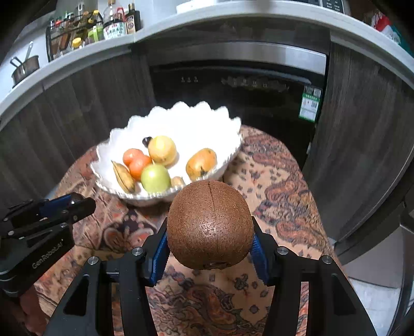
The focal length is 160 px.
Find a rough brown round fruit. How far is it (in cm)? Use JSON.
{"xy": [209, 225], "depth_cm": 8.1}
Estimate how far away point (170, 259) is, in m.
0.181
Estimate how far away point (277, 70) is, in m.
0.293
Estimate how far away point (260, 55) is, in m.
0.281
